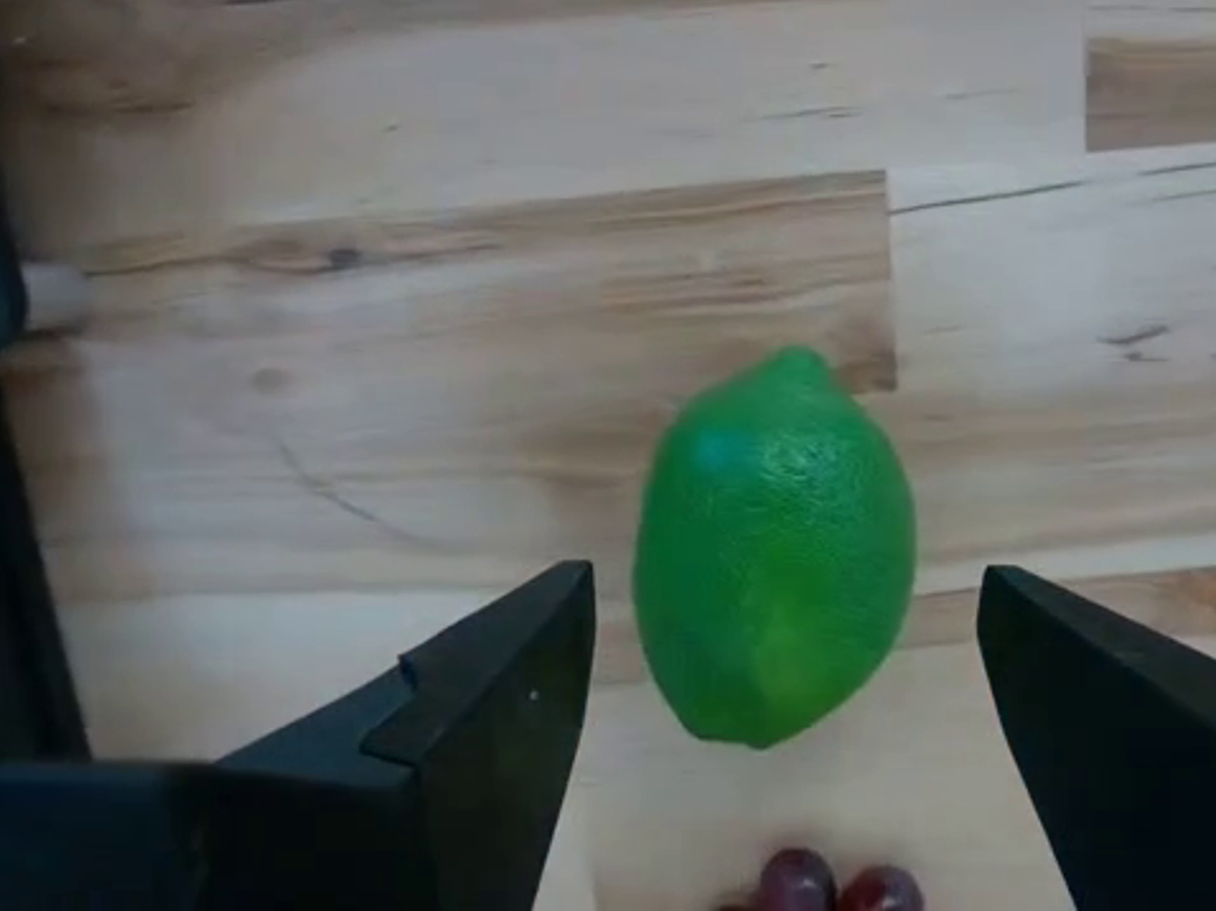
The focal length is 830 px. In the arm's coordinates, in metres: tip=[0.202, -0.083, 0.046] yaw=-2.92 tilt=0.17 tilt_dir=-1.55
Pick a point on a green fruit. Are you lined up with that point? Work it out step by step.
Green fruit: pixel (777, 533)
Going straight down, the gripper lands at: (790, 564)
Gap right in the image ≈ -0.002 m
Gap up in the image ≈ 0.005 m
Image right, in the arm's axes = (cos(yaw), sin(yaw)) = (cos(-2.92), sin(-2.92)) = (-0.976, -0.220)
Image up, in the arm's axes = (-sin(yaw), cos(yaw)) = (0.220, -0.976)
Move = gap right * image right + gap up * image up = -0.002 * (-0.976, -0.220) + 0.005 * (0.220, -0.976) = (0.003, -0.004) m
Goal = tip + move = (0.202, -0.083) + (0.003, -0.004) = (0.205, -0.087) m
Distance to move = sqrt(0.003^2 + (-0.004)^2) = 0.005 m
Lined up (within 0.02 m)? 0.005 < 0.02, so yes
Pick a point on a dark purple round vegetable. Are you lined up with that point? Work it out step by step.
Dark purple round vegetable: pixel (787, 874)
Going straight down, the gripper lands at: (790, 564)
Gap right in the image ≈ 0.005 m
Gap up in the image ≈ -0.084 m
Image right, in the arm's axes = (cos(yaw), sin(yaw)) = (cos(-2.92), sin(-2.92)) = (-0.976, -0.220)
Image up, in the arm's axes = (-sin(yaw), cos(yaw)) = (0.220, -0.976)
Move = gap right * image right + gap up * image up = 0.005 * (-0.976, -0.220) + (-0.084) * (0.220, -0.976) = (-0.023, 0.081) m
Goal = tip + move = (0.202, -0.083) + (-0.023, 0.081) = (0.179, -0.002) m
Distance to move = sqrt((-0.023)^2 + 0.081^2) = 0.084 m
Lined up (within 0.02 m)? 0.084 >= 0.02, so no
